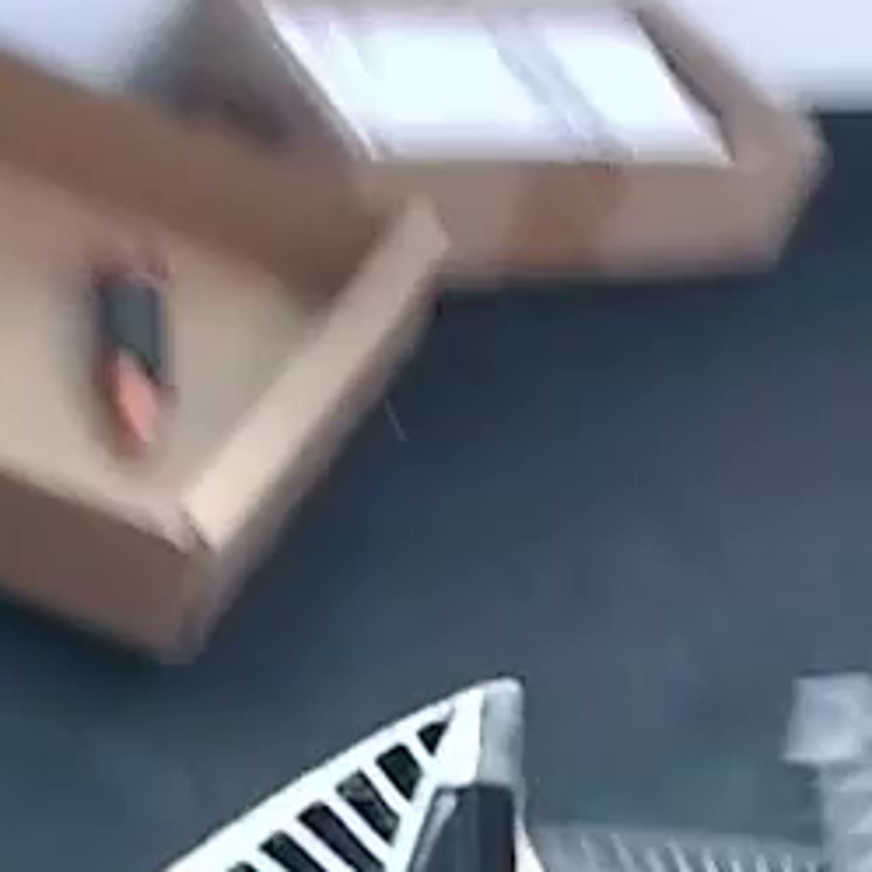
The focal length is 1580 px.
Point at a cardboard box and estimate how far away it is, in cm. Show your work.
Position in the image: (590, 208)
Endpoints: (220, 119), (818, 143)
Size in the image = √((818 - 220)² + (143 - 119)²) = 598 px
Physical size ≈ 22.4 cm
Distance = focal length · physical size / size in the image = 1580 · 22.4 / 598 = 59.2 cm
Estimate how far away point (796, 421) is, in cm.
54.9
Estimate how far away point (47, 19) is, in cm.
52.1
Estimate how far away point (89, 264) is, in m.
0.457
